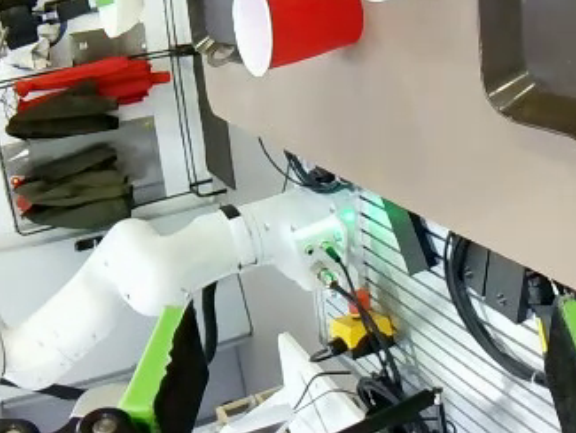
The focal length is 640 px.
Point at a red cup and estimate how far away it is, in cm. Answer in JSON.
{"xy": [289, 22], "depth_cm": 57.1}
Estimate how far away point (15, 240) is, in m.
3.836
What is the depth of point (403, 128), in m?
0.601
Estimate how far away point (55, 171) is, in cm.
389.1
